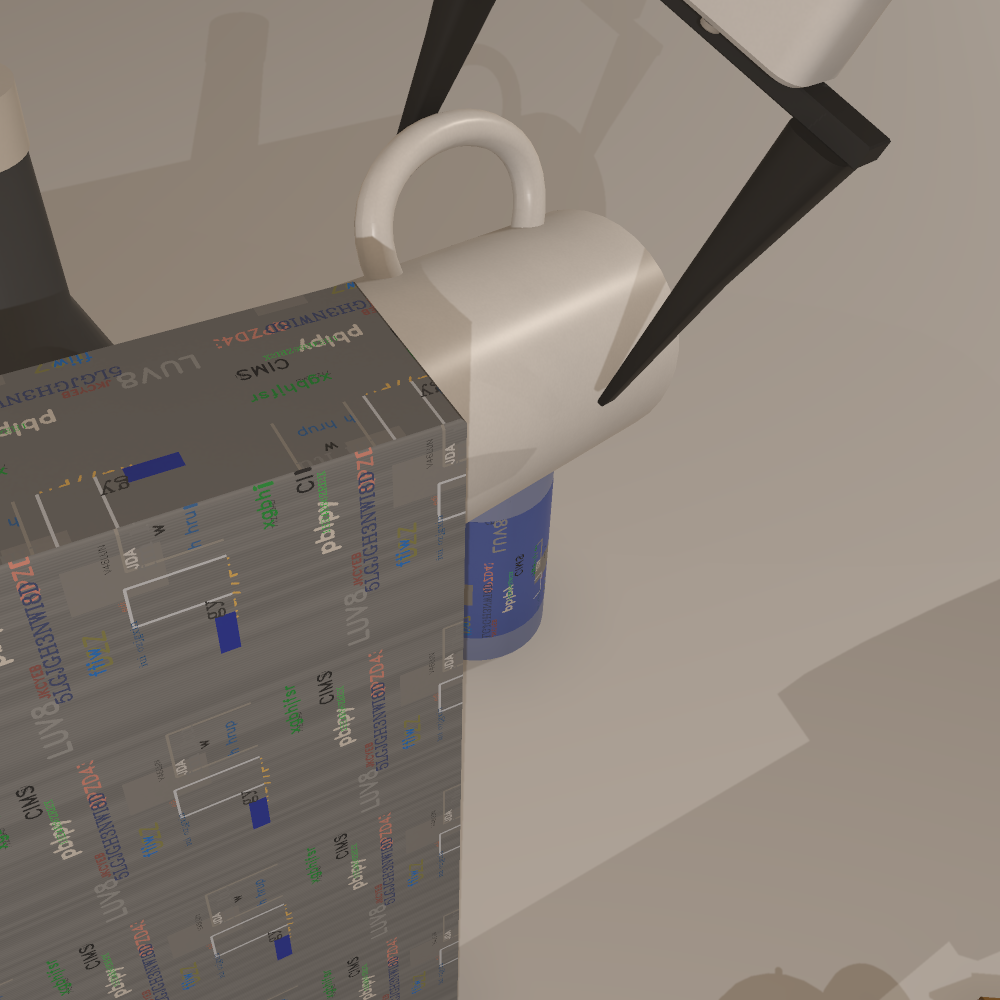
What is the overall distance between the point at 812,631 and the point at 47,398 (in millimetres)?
424

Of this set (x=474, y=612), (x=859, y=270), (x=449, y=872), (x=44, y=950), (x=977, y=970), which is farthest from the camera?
(x=859, y=270)

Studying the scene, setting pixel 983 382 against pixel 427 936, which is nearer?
pixel 427 936

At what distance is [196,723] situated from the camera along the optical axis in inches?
9.85

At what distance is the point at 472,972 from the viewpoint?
46.2 cm

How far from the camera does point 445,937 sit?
1.184 feet

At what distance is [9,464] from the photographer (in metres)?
0.221

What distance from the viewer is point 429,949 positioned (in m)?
0.361

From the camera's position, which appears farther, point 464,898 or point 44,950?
point 464,898

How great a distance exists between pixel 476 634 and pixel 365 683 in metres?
0.287

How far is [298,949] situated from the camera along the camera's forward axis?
32.5 centimetres

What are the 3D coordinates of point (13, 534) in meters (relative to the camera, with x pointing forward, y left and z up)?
(0.209, 0.079, -0.006)

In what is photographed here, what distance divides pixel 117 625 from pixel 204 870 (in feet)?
0.277

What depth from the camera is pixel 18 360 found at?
0.336 m

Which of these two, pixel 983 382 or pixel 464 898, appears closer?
pixel 464 898

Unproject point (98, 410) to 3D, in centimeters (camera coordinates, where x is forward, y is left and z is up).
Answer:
(23.2, 7.3, 1.6)

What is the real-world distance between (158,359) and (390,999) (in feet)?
0.701

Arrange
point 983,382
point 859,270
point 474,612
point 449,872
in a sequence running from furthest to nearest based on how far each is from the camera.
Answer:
point 859,270 → point 983,382 → point 474,612 → point 449,872

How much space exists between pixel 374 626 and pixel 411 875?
0.329ft

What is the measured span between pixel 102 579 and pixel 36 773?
4.7 centimetres

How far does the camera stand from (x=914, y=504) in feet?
2.130

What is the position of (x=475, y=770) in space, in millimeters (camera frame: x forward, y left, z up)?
(525, 10, -111)

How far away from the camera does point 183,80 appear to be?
38.08 inches
